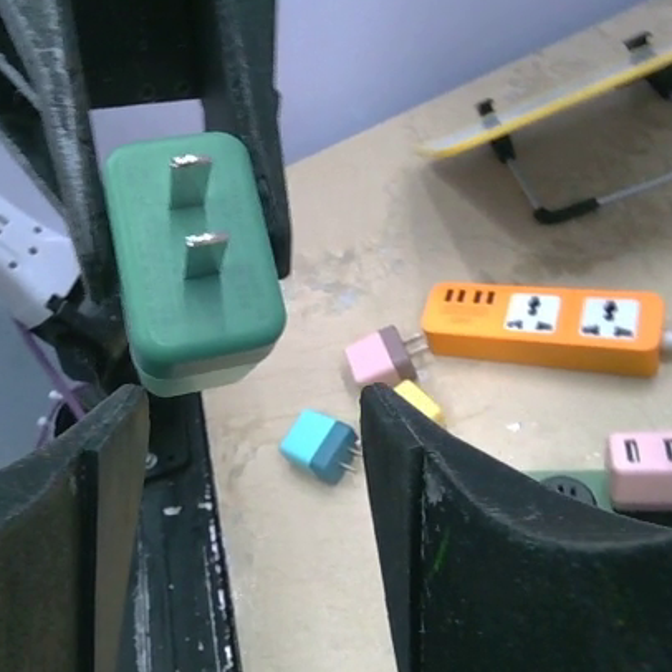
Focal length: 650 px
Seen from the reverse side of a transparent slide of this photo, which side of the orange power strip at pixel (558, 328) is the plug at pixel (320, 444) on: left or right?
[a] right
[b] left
[a]
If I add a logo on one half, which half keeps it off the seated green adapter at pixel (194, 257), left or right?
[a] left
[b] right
[b]
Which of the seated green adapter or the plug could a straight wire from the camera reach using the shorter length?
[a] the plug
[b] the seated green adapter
[b]
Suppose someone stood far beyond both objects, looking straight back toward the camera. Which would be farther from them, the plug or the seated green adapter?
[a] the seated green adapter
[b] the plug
[a]
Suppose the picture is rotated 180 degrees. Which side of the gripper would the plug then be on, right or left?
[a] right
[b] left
[b]
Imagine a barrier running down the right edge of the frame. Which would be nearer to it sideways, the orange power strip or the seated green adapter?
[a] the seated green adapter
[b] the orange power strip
[b]
